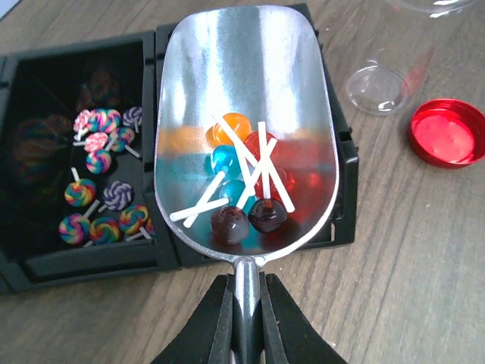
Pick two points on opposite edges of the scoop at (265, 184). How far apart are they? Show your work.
Actual size ≈ 5.9 cm
Endpoints: (154, 184), (338, 184)
Size in pixels = 338 - 154 = 184 px
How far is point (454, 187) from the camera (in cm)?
24.3
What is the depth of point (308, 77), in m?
0.11
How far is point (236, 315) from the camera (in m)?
0.07
